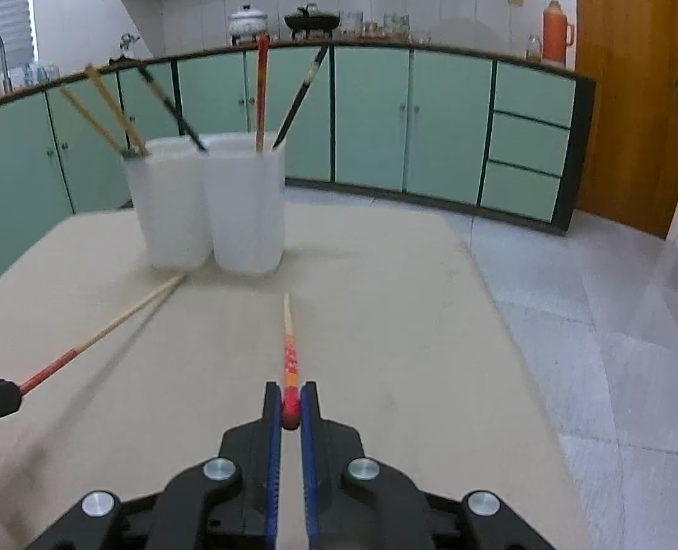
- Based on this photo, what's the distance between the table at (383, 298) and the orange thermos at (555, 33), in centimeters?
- ~179 cm
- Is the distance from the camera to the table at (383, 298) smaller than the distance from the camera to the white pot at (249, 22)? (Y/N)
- Y
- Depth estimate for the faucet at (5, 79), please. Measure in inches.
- ~46 in
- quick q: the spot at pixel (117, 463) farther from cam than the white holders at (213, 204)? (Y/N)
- N
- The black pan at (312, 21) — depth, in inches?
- ~66 in
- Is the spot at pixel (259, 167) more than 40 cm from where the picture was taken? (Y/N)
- N
